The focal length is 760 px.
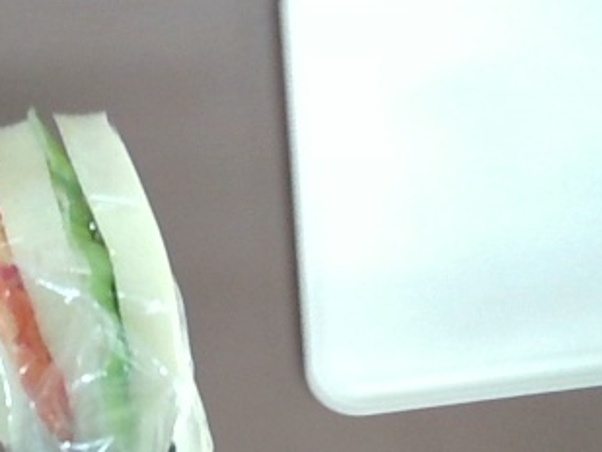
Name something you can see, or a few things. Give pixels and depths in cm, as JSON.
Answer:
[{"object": "cream tray", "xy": [556, 135], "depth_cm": 42.4}, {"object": "wrapped sandwich", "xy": [43, 310], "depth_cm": 14.0}]

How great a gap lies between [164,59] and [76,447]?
10.86 inches

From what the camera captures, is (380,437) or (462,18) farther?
(380,437)

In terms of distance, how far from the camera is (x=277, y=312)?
1.412 feet

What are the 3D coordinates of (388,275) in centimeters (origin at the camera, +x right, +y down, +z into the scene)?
(4.8, 2.8, 43.2)

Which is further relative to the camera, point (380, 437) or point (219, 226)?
point (380, 437)

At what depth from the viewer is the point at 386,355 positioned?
17.67 inches

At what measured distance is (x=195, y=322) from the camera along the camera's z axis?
424mm

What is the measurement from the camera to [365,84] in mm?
396

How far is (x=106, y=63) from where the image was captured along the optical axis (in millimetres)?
370

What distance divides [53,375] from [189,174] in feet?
0.876

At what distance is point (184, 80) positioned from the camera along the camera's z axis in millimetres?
380

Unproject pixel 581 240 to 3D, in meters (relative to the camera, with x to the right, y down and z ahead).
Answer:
(0.157, 0.008, 0.447)

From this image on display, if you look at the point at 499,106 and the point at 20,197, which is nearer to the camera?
the point at 20,197

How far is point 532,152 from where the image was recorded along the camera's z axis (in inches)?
16.71

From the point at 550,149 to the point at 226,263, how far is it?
0.186m

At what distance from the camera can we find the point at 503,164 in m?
0.424

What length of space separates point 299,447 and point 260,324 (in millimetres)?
87
